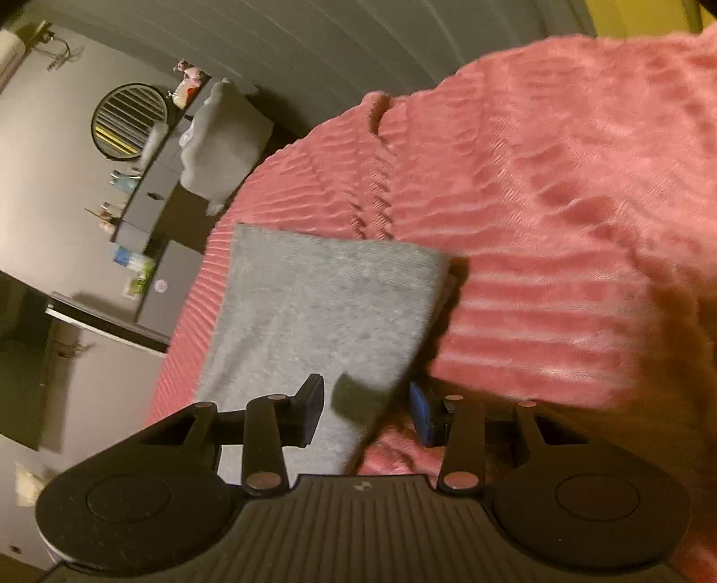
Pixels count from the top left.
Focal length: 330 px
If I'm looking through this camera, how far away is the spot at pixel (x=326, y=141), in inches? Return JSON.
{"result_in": 11.9}
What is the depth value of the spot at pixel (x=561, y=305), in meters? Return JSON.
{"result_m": 0.110}
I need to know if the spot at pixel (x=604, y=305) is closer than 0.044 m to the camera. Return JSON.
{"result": false}
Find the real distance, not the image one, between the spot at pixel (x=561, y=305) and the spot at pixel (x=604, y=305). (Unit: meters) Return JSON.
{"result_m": 0.018}
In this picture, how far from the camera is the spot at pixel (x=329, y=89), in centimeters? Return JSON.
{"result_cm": 112.6}
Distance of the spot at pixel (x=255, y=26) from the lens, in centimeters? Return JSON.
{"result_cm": 84.2}
